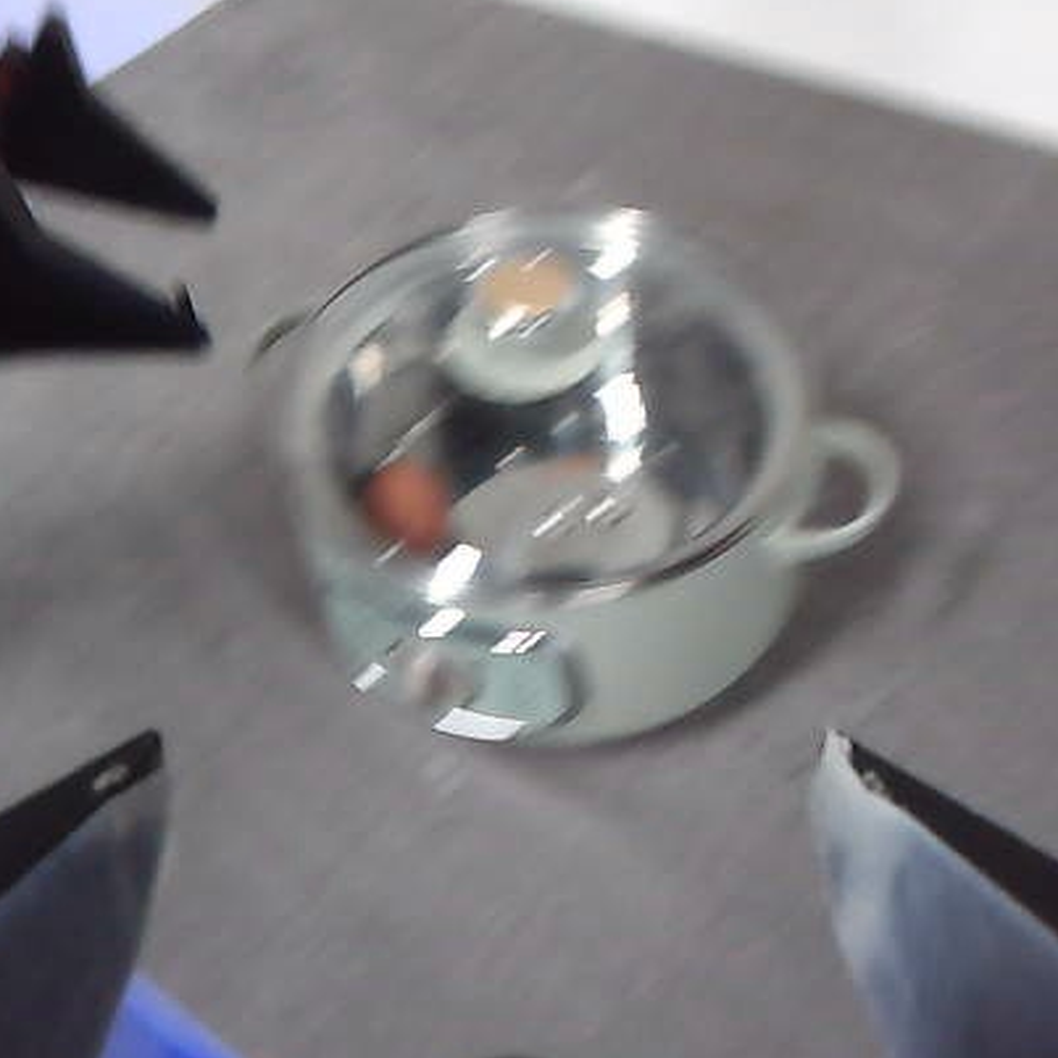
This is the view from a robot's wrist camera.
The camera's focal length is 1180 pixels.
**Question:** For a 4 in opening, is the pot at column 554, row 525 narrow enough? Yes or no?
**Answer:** No.

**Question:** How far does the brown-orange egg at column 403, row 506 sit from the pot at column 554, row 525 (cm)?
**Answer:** approx 7.9 cm

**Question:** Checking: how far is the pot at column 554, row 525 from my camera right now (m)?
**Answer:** Depth: 0.621 m.

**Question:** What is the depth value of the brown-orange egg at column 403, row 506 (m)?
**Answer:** The camera is 0.610 m from the brown-orange egg at column 403, row 506.

